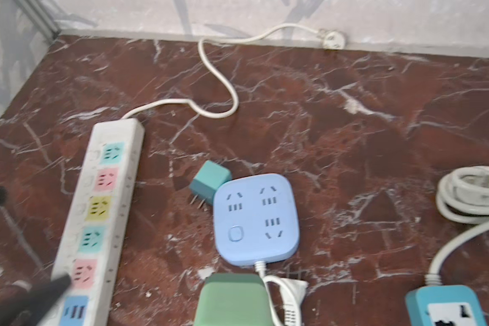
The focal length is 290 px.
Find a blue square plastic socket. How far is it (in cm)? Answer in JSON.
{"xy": [255, 220], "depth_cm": 33.6}
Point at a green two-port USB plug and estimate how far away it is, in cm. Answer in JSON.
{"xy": [231, 323], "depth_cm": 7.3}
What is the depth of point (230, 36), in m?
0.54
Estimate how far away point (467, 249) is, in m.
0.30
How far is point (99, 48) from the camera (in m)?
0.61
